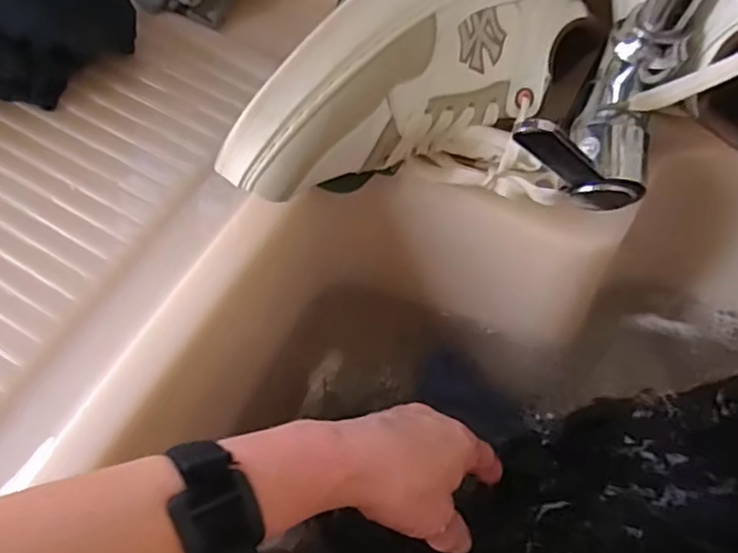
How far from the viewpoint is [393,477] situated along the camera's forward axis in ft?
0.968

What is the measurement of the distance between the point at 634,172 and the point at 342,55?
0.171 meters

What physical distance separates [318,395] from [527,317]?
0.551ft

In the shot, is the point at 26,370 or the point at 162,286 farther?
the point at 162,286

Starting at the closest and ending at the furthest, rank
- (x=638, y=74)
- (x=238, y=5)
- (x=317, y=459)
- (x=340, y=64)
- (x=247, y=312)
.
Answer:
1. (x=317, y=459)
2. (x=340, y=64)
3. (x=638, y=74)
4. (x=247, y=312)
5. (x=238, y=5)

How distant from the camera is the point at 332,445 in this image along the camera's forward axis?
287 mm

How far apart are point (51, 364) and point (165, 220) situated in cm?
12.5

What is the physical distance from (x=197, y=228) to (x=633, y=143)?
275 mm

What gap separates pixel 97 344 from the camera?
1.215 ft

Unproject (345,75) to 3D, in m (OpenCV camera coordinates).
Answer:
(-0.015, -0.103, 0.337)

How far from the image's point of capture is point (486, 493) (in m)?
0.460

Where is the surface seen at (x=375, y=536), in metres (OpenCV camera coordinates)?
(0.002, 0.194, 0.456)

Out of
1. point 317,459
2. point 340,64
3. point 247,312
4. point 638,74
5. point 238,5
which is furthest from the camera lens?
point 238,5

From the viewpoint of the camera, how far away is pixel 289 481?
267 millimetres

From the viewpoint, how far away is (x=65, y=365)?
0.358 meters

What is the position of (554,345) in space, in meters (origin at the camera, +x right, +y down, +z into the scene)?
(0.134, 0.054, 0.493)

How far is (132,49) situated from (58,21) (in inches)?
2.65

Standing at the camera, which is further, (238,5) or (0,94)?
(238,5)

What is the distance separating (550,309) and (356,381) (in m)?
0.149

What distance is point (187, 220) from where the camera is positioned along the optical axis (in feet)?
1.426

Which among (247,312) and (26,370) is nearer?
(26,370)

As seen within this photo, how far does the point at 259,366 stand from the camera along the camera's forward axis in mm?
466

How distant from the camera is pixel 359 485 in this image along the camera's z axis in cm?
28.6
